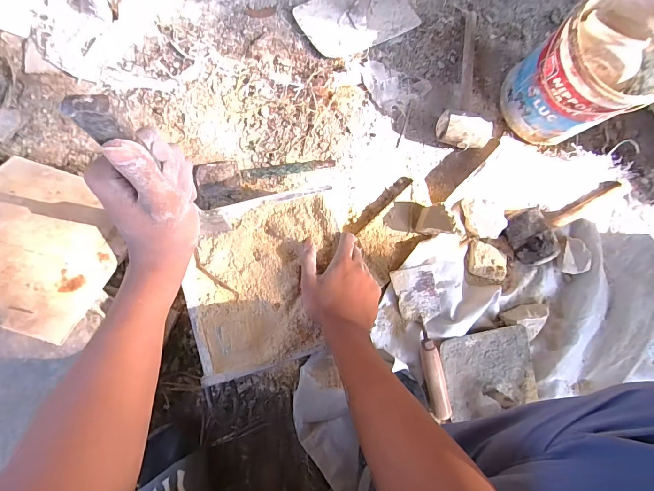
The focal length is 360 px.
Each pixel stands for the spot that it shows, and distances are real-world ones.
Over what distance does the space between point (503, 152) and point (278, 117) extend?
1.367 ft

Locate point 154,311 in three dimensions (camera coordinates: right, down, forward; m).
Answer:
(-0.137, 0.052, 0.282)

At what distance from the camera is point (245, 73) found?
0.659m

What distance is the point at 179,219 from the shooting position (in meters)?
0.254

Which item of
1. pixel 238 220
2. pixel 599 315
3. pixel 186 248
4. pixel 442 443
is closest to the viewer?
pixel 186 248

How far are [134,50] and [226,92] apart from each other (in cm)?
17.8

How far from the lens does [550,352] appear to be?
0.652 metres

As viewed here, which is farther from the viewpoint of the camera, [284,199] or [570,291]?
[570,291]

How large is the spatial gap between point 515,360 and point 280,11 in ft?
2.570

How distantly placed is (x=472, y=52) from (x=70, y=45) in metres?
0.739

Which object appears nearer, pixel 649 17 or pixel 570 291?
pixel 649 17

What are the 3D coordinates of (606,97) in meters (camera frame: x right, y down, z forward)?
(0.414, -0.219, 0.524)

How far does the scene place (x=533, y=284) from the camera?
2.196ft

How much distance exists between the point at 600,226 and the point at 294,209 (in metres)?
0.601

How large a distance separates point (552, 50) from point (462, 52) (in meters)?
0.183

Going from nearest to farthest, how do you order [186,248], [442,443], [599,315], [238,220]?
1. [186,248]
2. [442,443]
3. [238,220]
4. [599,315]

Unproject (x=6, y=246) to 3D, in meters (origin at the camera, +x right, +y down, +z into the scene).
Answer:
(-0.456, 0.001, 0.506)

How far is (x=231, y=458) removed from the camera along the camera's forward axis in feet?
1.897

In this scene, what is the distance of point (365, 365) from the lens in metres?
0.395

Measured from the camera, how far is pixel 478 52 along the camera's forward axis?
71.8 centimetres

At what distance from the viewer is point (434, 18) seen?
716 mm

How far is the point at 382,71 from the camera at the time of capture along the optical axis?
2.250ft

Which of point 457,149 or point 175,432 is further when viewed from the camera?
point 457,149
